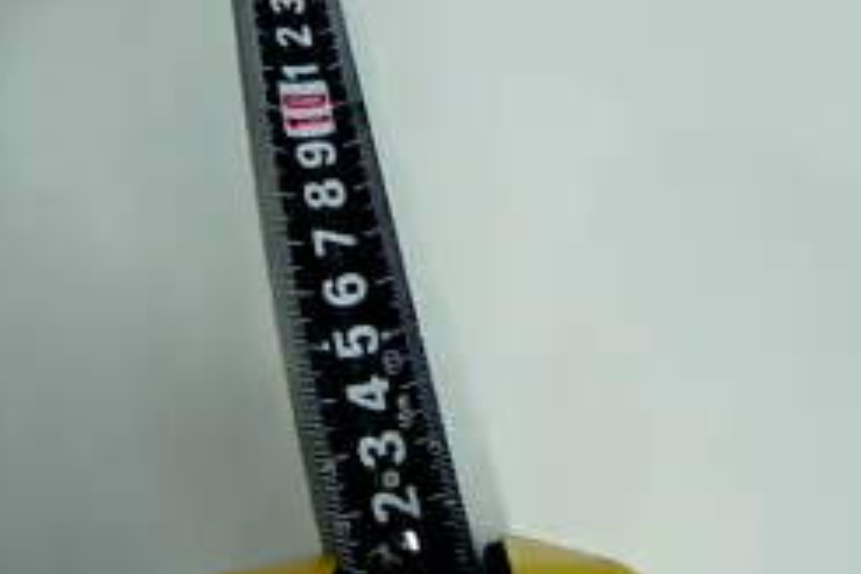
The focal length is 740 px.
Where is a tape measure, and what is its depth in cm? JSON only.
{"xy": [376, 446], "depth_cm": 12.3}
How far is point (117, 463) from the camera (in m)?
0.14
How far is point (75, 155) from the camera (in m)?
0.17
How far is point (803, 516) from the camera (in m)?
0.12
